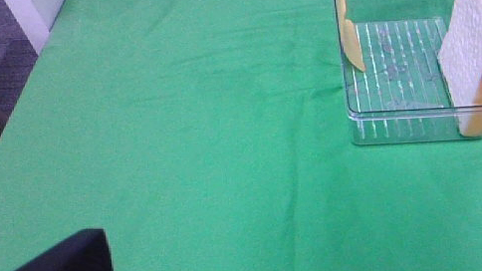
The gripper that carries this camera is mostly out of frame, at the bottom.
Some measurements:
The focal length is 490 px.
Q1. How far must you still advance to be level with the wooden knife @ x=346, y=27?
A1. 14.9 inches.

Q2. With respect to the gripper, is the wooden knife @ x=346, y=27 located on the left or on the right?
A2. Right.

